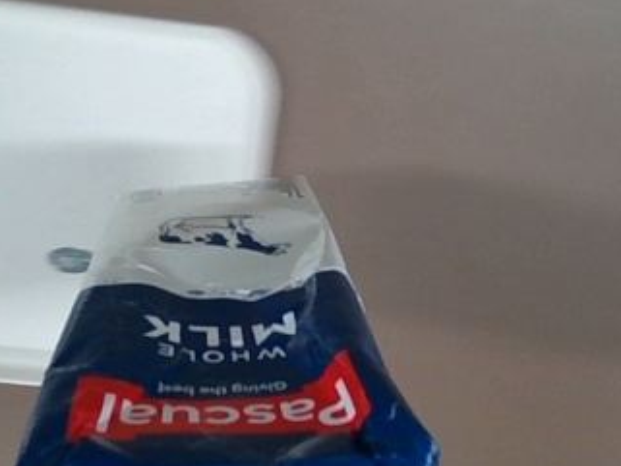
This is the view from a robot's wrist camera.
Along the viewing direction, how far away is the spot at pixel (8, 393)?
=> 46.3 centimetres
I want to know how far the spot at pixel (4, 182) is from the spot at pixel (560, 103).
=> 31.3 centimetres
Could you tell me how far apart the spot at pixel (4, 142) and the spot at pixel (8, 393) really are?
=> 16.2 centimetres
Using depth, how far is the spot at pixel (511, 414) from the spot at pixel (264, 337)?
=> 37.6 centimetres
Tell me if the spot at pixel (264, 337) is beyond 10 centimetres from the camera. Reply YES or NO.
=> YES
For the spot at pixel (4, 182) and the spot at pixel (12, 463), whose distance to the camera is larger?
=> the spot at pixel (12, 463)
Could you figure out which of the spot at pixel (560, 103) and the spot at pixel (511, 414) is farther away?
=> the spot at pixel (511, 414)
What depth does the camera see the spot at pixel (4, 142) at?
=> 40.9 centimetres
